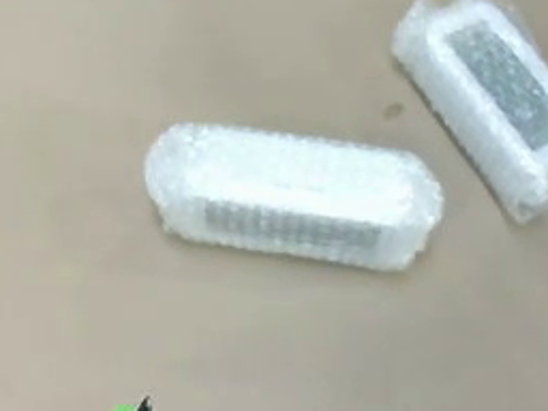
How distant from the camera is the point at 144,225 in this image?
1.723ft

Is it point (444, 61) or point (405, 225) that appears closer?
point (405, 225)

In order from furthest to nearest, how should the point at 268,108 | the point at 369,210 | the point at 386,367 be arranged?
the point at 268,108 → the point at 386,367 → the point at 369,210

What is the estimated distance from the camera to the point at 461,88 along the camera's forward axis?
20.56 inches

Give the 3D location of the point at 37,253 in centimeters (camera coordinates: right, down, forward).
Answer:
(-16.2, 3.3, 51.5)

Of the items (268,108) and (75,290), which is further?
(268,108)

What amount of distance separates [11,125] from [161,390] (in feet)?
0.754

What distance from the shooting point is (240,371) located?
48.3 centimetres

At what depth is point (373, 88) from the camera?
57.5cm

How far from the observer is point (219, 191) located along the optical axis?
45.1 cm

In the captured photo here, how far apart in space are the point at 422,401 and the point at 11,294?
279mm

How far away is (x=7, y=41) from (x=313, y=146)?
28.5 centimetres

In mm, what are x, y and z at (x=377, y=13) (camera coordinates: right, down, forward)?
(82, -153, 606)

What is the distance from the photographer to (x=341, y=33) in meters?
0.597

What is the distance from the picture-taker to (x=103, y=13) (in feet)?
1.975

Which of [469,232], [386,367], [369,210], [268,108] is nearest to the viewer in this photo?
[369,210]

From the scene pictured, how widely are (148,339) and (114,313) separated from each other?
0.095 ft

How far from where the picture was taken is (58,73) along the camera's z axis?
1.894 ft

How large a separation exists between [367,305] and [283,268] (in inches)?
2.36

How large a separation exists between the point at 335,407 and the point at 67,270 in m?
0.198

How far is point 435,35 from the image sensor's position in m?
0.537

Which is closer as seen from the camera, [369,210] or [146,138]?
[369,210]

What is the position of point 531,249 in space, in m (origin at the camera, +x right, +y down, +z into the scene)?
(0.179, 0.031, 0.522)
